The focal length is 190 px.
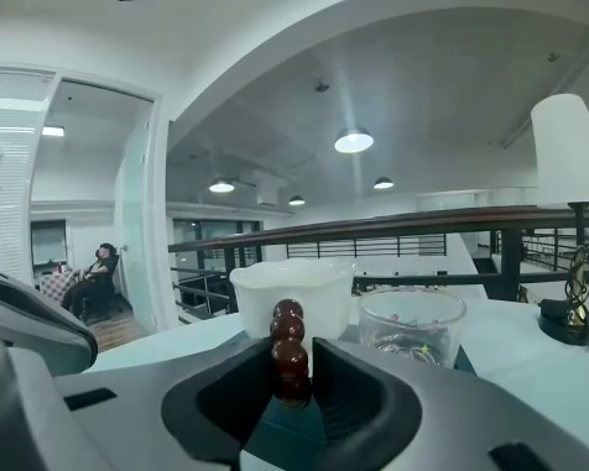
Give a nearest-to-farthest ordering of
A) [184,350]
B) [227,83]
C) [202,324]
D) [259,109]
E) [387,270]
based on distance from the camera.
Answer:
[184,350]
[202,324]
[227,83]
[259,109]
[387,270]

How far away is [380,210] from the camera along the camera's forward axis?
542.8 centimetres

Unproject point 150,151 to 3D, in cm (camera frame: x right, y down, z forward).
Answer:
(-119.6, -72.2, 129.0)

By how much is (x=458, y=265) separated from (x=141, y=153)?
5.488 m

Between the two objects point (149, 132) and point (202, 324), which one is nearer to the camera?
point (202, 324)

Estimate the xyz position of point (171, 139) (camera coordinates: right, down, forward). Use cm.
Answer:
(-130.3, -104.8, 169.8)

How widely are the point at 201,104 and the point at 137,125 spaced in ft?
2.516

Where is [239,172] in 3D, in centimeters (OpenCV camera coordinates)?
(-144.0, -167.0, 475.3)

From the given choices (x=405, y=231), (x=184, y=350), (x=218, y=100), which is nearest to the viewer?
(x=184, y=350)

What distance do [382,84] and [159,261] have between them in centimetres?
371.6

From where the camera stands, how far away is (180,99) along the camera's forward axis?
4.619 feet

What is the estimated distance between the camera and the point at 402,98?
8.621 feet

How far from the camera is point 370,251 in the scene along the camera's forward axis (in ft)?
17.739

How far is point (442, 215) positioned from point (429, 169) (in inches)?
205.87

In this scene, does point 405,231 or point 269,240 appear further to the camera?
point 269,240

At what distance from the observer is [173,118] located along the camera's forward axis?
1429 millimetres

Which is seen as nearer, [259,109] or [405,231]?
[405,231]

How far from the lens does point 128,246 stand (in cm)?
158.7

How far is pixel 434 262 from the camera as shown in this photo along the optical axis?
438.0 centimetres

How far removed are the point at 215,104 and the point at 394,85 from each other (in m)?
2.772

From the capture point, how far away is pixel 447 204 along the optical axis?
4.507 metres

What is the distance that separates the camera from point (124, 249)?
5.494 ft

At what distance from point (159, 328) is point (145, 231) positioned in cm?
79.0
